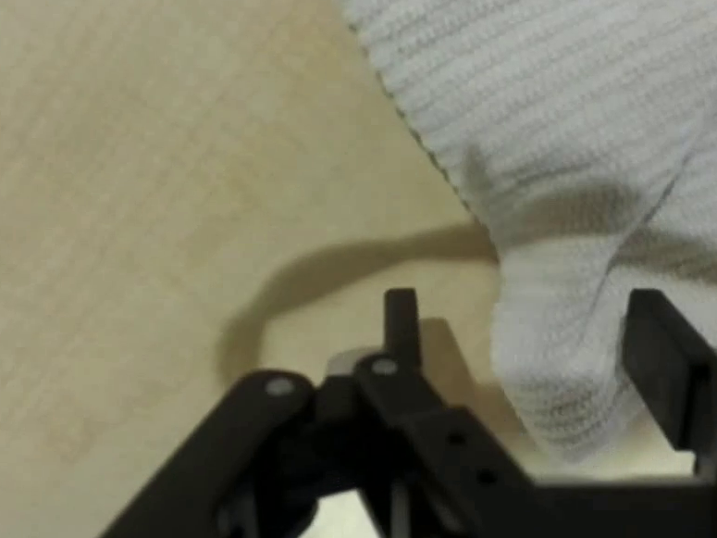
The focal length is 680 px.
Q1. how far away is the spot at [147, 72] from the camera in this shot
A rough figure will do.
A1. Around 17 centimeters.

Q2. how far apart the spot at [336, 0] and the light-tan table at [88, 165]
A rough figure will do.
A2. It comes to 8 centimeters.

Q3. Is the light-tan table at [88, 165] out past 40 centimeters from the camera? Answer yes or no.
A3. no

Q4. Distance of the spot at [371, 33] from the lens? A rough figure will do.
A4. It's 17 centimeters away.

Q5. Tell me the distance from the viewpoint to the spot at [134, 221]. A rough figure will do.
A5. Roughly 19 centimeters.

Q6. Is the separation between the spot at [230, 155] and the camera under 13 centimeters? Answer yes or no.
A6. no

